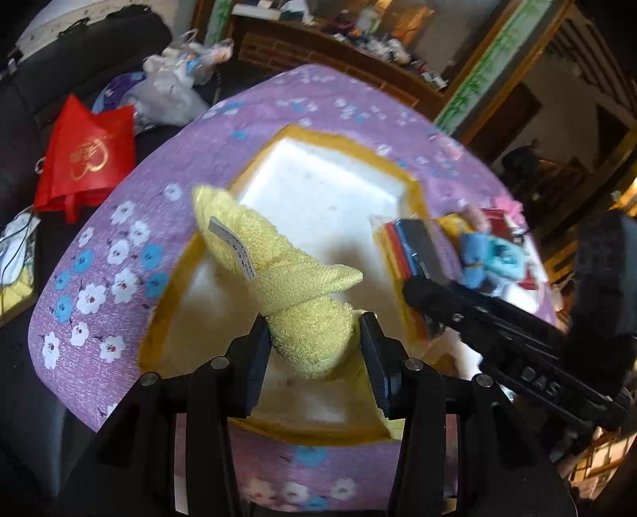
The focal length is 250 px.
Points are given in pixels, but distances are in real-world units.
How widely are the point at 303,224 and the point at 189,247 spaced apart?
0.382 feet

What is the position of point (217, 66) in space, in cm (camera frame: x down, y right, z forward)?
(-85.2, -42.6, 75.9)

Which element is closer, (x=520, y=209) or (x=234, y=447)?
(x=234, y=447)

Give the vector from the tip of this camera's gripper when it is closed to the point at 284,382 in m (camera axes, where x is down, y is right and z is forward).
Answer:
(0.044, -0.020, 0.014)

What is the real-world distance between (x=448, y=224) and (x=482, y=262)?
7.8 centimetres

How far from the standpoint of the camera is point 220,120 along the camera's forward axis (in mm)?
255

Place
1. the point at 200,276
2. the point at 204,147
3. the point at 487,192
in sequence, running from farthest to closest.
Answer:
the point at 487,192 → the point at 204,147 → the point at 200,276

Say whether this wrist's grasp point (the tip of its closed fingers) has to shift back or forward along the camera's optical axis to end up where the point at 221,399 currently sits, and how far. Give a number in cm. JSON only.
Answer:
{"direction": "back", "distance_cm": 6.9}

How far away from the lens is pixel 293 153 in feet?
0.906

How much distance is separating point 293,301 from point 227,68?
1.276m

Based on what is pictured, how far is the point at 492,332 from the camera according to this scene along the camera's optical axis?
95 mm

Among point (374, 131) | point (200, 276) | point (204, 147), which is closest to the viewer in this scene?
point (200, 276)

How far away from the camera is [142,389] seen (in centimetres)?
5.7

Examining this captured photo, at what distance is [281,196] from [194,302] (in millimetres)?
135

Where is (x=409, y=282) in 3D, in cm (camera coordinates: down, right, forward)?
(1.3, 5.9, 14.5)

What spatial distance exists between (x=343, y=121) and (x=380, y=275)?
308mm

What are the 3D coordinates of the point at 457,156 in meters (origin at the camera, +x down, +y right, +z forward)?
(-0.291, 0.395, 0.556)

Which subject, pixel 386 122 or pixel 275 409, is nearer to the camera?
pixel 275 409

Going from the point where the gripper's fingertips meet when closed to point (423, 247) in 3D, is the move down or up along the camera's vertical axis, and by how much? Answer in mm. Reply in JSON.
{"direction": "up", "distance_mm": 44}

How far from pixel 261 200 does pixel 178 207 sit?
0.255 ft

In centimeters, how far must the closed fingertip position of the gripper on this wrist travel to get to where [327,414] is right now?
6.9

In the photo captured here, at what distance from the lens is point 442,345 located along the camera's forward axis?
207mm

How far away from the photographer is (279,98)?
0.342m

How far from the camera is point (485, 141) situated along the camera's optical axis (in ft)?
10.344

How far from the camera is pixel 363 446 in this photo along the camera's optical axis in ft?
0.443

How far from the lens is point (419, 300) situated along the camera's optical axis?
138 millimetres

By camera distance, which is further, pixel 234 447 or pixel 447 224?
pixel 447 224
